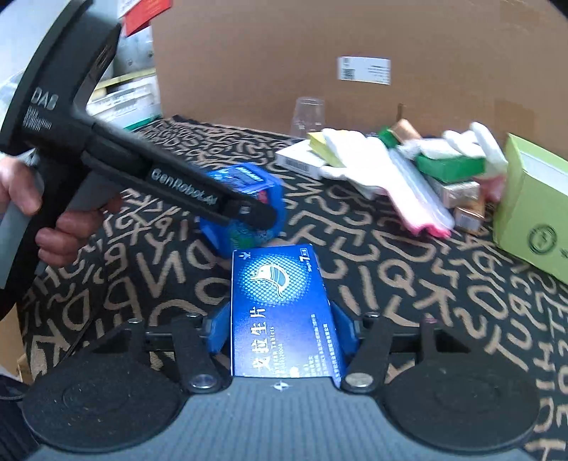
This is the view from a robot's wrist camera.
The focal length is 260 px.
Compute the depth of the spot at (445,260) in camera coordinates.
(1) 8.2 in
(2) 1.4 in
(3) 4.6 in
(4) 2.6 in
Answer: 1
What's the range from the camera to the spot at (425,156)?
(1) 3.7 in
(2) 5.9 in
(3) 15.3 in
(4) 9.5 in
Answer: 4
Has the spot at (469,214) got more than 4 in of space between it and the camera?
(1) No
(2) Yes
Answer: 2
Compute the depth of the spot at (192,255) in camera coordinates.
(1) 3.5 in
(2) 5.5 in
(3) 8.7 in
(4) 13.7 in
Answer: 3
Estimate how far from the lens the spot at (191,298) is.
(1) 3.2 in
(2) 4.8 in
(3) 7.2 in
Answer: 3
Depth to the spot at (153,301), please.
(1) 3.7 in
(2) 7.1 in
Answer: 2
The spot at (402,309) is how far from the camera?
(1) 1.4 in
(2) 6.8 in
(3) 3.1 in
Answer: 2
Compute the norm of the vector from the spot at (402,309) to the spot at (425,156).
(1) 9.7 in
(2) 6.6 in
(3) 14.2 in
Answer: 2
